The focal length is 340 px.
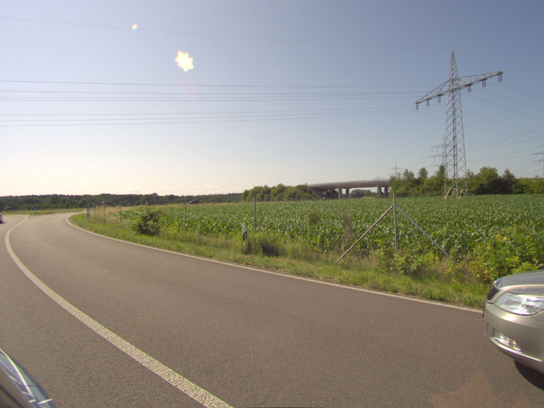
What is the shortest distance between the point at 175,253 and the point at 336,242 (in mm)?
6137

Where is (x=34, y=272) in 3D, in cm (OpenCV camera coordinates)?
(-565, 159, 835)

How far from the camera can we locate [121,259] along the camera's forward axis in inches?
417

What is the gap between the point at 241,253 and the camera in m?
10.9

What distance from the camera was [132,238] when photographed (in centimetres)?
1679

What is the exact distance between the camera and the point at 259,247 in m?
10.6

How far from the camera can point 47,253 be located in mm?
12141

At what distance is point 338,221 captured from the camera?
2407 centimetres

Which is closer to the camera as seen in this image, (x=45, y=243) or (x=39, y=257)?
(x=39, y=257)

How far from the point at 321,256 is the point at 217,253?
3865mm

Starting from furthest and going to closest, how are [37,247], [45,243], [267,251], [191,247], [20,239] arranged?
[20,239], [45,243], [37,247], [191,247], [267,251]

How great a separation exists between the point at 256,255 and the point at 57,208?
68.0m

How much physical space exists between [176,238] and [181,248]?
10.4 feet

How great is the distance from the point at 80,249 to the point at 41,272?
517 centimetres

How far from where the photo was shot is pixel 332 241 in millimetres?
13264

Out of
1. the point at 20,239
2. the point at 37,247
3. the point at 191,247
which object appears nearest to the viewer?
the point at 191,247

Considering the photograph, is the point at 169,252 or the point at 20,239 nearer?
the point at 169,252

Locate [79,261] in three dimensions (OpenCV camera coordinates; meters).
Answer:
(-5.60, 1.62, 10.18)

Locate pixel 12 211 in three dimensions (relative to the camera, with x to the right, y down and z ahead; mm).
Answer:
(-40398, 1202, 54748)

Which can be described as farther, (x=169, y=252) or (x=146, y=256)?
(x=169, y=252)

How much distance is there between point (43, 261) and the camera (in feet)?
33.3

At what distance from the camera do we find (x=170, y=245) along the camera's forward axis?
13.6 m

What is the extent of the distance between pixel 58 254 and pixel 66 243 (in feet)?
14.2
